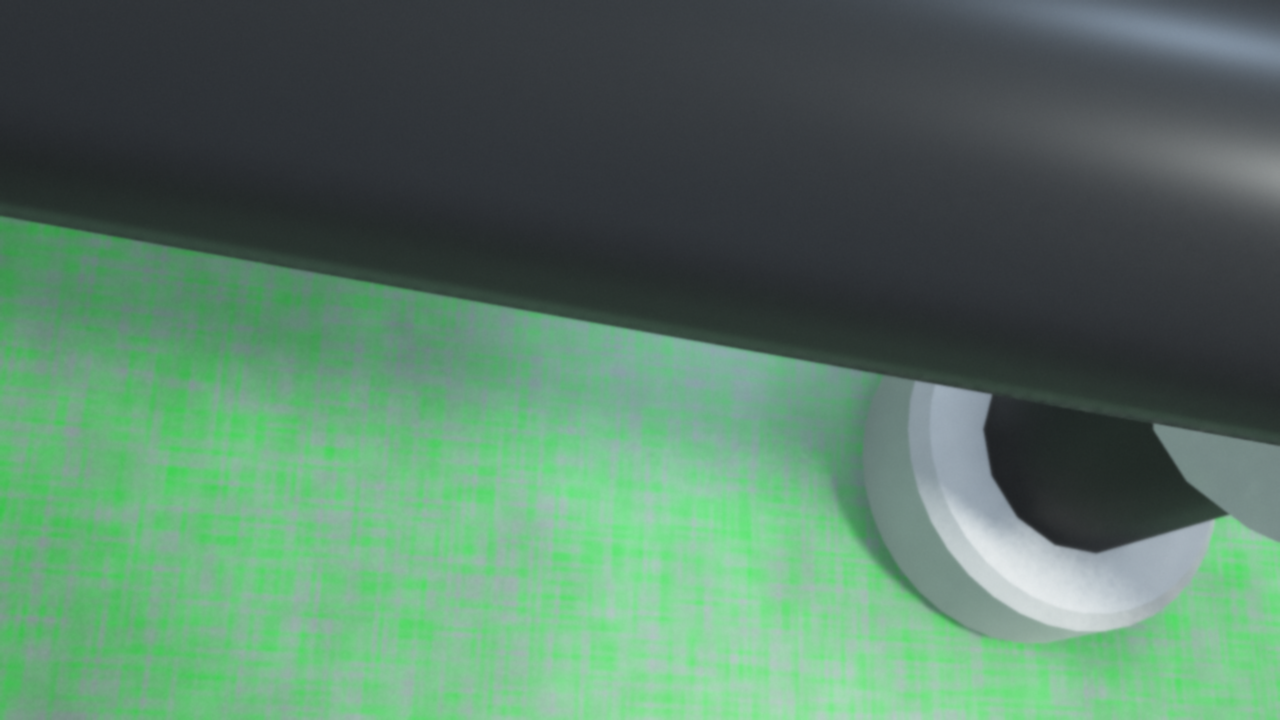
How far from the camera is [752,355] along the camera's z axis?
0.381 metres

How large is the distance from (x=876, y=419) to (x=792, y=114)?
25.6 cm

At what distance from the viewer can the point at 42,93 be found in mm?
123

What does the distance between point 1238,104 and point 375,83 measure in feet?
0.267

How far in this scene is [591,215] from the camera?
130 millimetres

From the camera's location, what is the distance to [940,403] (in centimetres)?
35.4

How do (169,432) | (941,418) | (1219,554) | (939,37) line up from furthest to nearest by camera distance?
1. (1219,554)
2. (941,418)
3. (169,432)
4. (939,37)

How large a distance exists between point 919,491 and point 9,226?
0.770 feet

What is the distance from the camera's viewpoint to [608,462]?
1.179 ft

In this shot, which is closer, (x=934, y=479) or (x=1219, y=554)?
(x=934, y=479)

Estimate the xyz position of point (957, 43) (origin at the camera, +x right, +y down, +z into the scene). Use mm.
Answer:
(30, -29, 127)

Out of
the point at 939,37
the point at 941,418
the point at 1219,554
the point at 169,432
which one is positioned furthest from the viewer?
the point at 1219,554

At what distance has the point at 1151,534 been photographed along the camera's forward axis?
13.01 inches

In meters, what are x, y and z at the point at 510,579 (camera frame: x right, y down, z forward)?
(-0.032, 0.055, 0.342)

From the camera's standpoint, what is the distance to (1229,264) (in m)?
0.134

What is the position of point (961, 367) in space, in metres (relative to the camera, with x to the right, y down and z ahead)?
(0.034, 0.001, 0.146)

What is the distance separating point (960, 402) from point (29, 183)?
0.266 metres

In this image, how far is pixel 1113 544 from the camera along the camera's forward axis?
13.51 inches

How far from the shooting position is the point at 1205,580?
403 millimetres

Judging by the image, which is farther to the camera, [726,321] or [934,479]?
[934,479]

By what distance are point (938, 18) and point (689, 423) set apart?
0.247m

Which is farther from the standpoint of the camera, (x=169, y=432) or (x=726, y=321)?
(x=169, y=432)

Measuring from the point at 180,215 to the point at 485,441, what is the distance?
0.220 meters
